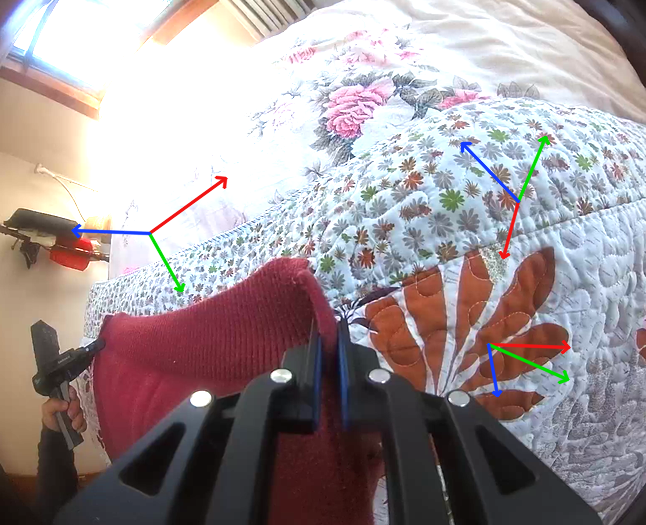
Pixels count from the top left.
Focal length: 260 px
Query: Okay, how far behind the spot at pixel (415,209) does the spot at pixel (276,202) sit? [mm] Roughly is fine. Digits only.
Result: 285
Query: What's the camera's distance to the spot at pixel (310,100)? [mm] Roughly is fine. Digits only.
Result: 454
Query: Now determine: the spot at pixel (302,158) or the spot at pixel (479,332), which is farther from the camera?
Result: spot at pixel (302,158)
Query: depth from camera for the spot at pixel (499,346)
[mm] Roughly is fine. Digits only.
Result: 118
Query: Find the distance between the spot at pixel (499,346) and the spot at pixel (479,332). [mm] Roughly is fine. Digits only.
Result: 19
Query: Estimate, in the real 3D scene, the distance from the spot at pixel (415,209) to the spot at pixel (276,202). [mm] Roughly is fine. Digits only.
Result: 324
